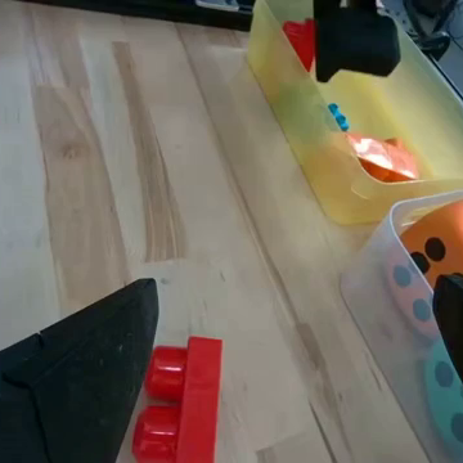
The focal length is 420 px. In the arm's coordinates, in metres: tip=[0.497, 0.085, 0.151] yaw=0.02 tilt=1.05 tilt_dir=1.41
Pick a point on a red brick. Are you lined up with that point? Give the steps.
Red brick: at (179, 399)
Where the gripper would land, going straight down: (213, 418)
Offset right in the picture ≈ -0.017 m
Offset up in the picture ≈ 0.010 m
Picture right, in the arm's axes = (cos(yaw), sin(yaw)) = (cos(0.02), sin(0.02)) = (1.000, 0.020)
Picture up, in the arm's axes = (-sin(yaw), cos(yaw)) = (-0.020, 1.000)
Move = offset right × picture right + offset up × picture up = -0.017 × (1.000, 0.020) + 0.010 × (-0.020, 1.000) = (-0.017, 0.010) m
Target = tip + move = (0.497, 0.085) + (-0.017, 0.010) = (0.480, 0.095) m
Length of the move = √((-0.017)² + 0.010²) = 0.01972 m
Lined up (within 0.02 m)? 0.01972 < 0.02, so yes
